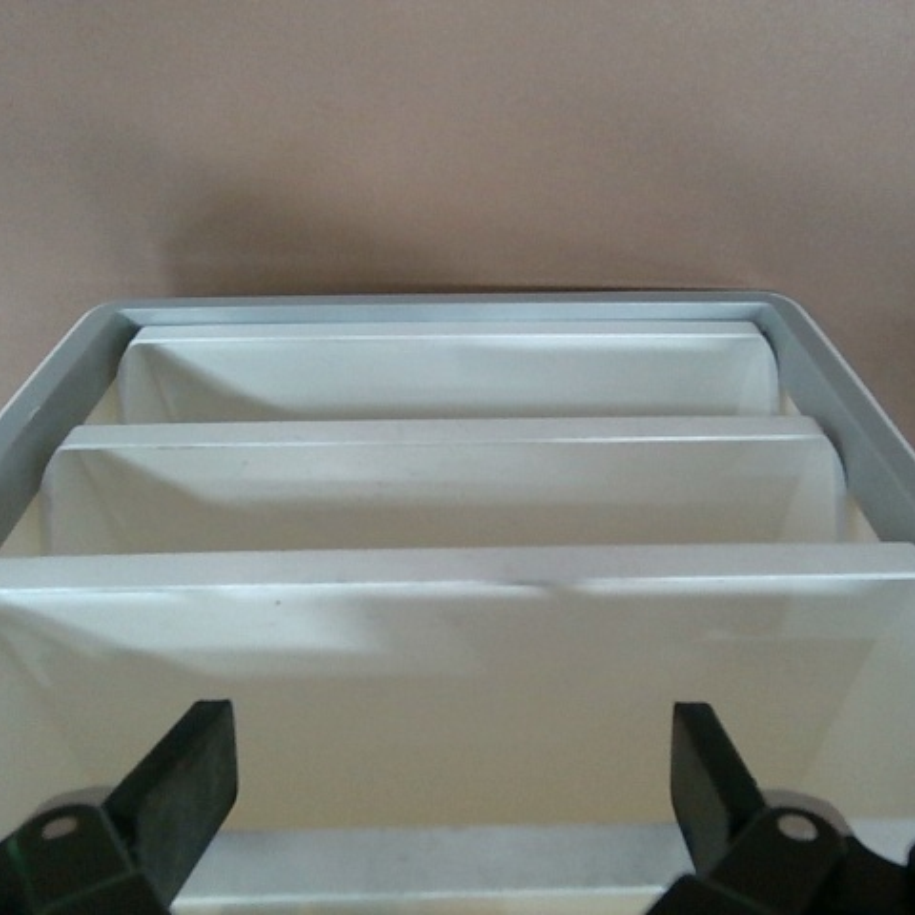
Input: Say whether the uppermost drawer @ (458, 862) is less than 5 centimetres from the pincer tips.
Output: Yes
